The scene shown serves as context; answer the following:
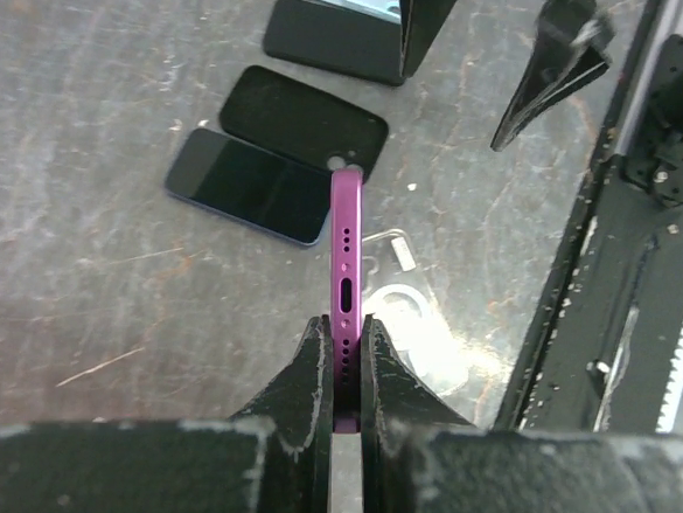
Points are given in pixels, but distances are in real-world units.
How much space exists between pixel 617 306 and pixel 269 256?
0.32 meters

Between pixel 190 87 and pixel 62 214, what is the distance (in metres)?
0.16

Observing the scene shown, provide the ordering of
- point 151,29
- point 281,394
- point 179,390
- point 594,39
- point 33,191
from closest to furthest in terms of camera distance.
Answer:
point 281,394 < point 594,39 < point 179,390 < point 33,191 < point 151,29

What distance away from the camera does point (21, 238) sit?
42.9 cm

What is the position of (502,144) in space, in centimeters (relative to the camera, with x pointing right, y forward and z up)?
(10.2, 31.7, 7.1)

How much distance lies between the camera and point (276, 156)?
0.47 meters

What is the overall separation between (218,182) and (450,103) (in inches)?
9.54

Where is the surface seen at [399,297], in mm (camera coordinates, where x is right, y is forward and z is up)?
(52, 446, -36)

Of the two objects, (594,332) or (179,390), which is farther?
(594,332)

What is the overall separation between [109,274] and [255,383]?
154 millimetres

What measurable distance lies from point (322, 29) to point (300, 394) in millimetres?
492

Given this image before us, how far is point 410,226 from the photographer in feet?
1.53

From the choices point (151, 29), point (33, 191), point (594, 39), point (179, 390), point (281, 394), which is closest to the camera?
point (281, 394)

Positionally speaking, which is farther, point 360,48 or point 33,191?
point 360,48

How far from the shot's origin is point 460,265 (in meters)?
0.46

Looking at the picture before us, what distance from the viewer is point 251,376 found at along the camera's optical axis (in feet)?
1.36

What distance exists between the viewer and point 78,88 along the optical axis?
473 millimetres

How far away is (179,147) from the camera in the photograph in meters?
0.47

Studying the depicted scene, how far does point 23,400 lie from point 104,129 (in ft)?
0.79

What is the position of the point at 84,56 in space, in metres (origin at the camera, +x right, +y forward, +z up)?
(-0.242, 0.483, 0.189)

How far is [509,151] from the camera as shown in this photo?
1.636 ft

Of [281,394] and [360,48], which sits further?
[360,48]

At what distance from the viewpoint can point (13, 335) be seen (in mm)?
407
